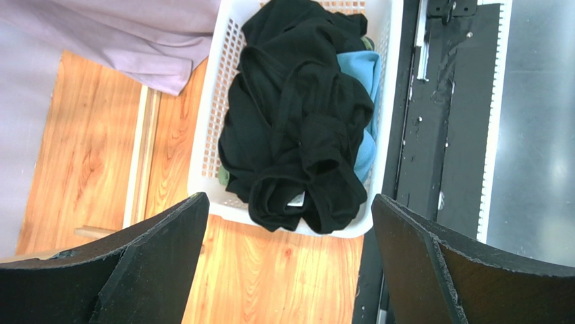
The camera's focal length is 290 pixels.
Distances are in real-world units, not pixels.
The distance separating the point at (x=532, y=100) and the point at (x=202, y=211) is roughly 49.3 cm.
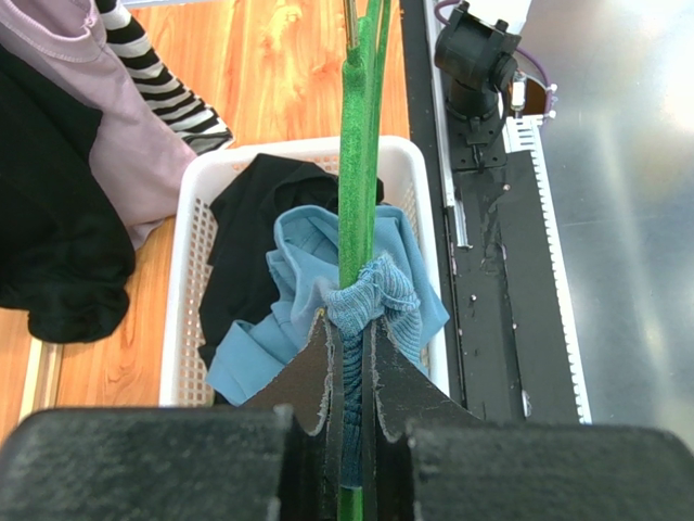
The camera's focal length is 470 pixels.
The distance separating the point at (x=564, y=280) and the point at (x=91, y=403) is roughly 57.2 cm.
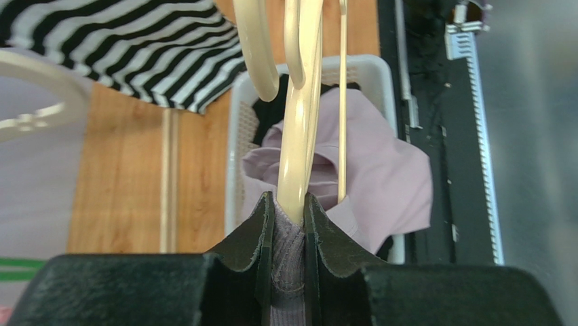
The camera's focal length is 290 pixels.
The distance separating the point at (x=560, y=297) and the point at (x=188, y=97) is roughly 110.7 cm.
